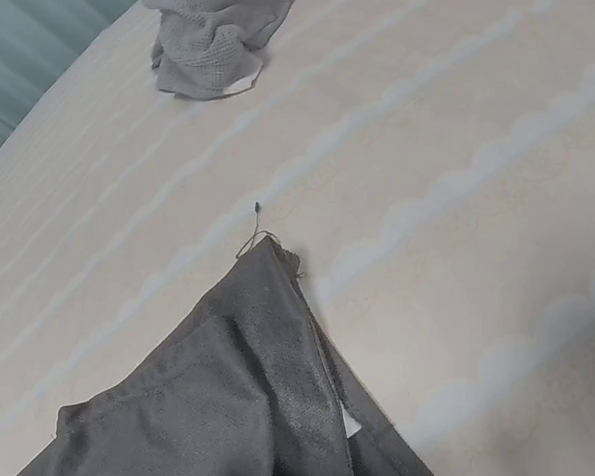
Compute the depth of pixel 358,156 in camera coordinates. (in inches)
The distance between the lens and pixel 358,156 is 8.0 in.

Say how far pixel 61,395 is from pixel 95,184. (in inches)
The 3D distance between pixel 61,395 and pixel 95,184 comes to 9.1 in.

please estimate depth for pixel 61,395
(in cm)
The distance from the camera to pixel 61,395 is 20.5 cm.

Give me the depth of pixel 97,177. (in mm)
Pixel 97,177 lies at roughly 354 mm from the camera.

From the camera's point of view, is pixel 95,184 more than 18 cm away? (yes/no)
Yes.

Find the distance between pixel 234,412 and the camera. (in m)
The distance between the lens and pixel 234,412 is 0.133 m.

